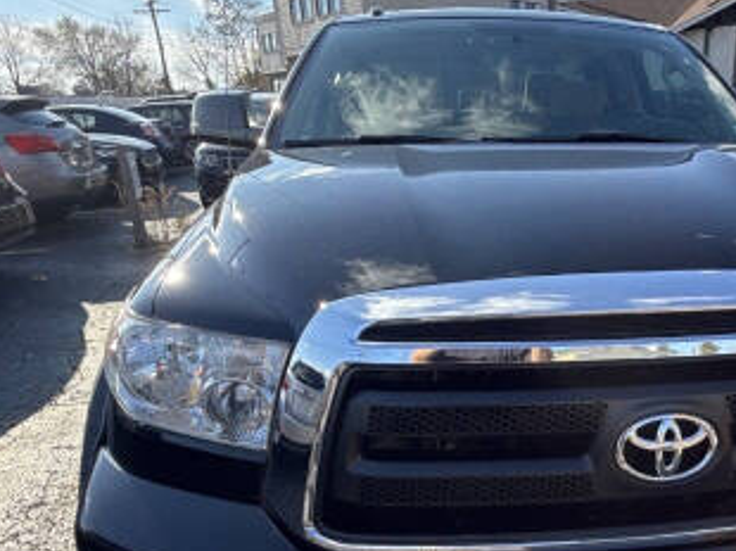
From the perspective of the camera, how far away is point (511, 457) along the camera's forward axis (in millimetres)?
1111

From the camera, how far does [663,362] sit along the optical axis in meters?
1.04

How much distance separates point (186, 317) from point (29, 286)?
18.5 feet

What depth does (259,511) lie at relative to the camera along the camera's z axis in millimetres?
1186

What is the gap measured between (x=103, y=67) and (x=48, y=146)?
2397 inches

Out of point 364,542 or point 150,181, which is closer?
point 364,542

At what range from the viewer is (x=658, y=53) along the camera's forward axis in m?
2.70

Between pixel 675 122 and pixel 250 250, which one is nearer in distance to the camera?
pixel 250 250

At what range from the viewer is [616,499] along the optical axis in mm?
1082

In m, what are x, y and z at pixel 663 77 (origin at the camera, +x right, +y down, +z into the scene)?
(1.20, -0.81, 2.57)

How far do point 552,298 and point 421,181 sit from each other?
2.20ft

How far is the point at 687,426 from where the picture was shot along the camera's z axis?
1040mm

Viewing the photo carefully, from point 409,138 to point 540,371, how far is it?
1290 millimetres

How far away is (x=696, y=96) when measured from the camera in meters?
2.46

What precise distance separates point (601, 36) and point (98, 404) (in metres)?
2.38

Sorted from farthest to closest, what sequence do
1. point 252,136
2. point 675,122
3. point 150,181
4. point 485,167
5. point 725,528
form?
point 150,181 → point 252,136 → point 675,122 → point 485,167 → point 725,528

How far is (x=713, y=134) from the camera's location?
2.17 meters

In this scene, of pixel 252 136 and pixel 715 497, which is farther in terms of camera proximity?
pixel 252 136

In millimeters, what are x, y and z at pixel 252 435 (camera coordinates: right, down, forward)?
(-193, 289, 1244)

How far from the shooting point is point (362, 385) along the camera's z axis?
3.74 feet

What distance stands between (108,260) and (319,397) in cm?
676

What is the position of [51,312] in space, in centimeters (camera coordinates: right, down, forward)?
(-228, 30, 561)

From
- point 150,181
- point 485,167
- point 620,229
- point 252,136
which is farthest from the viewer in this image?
point 150,181
